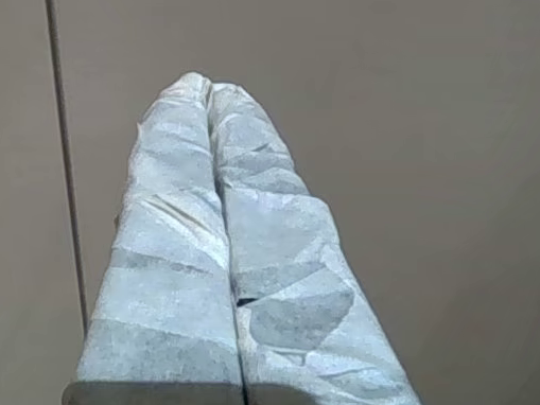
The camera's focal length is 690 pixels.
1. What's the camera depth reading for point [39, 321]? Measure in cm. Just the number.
59.5
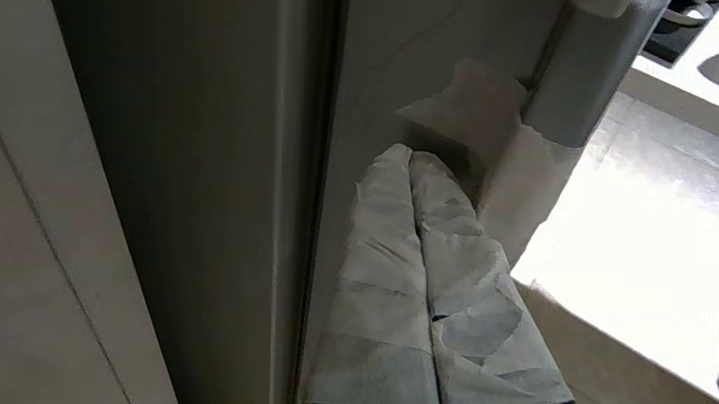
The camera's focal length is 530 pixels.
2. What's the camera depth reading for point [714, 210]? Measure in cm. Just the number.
158.1
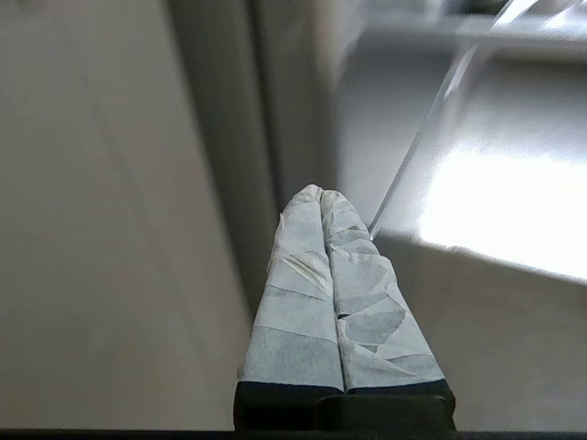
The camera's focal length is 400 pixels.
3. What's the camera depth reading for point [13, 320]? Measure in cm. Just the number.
21.8
